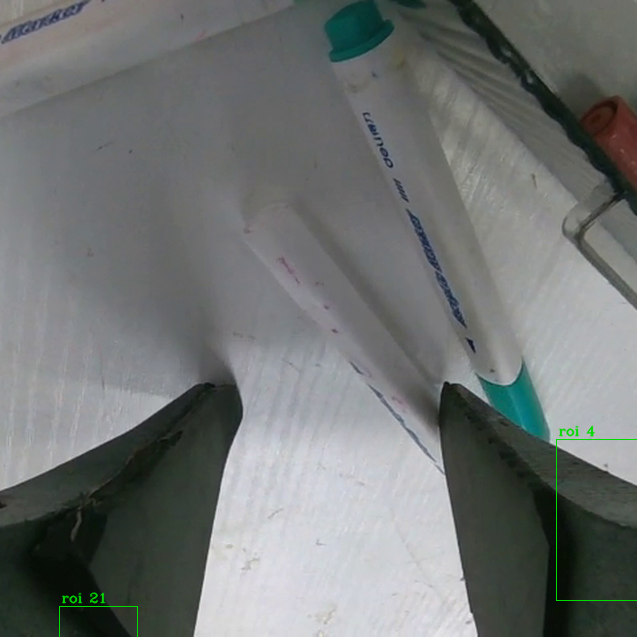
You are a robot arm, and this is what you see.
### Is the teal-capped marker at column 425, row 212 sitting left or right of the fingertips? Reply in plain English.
Looks like right.

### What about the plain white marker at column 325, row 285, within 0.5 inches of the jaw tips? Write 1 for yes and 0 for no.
0

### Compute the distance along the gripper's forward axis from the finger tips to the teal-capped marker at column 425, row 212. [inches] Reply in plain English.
0.6 inches along the approach axis.

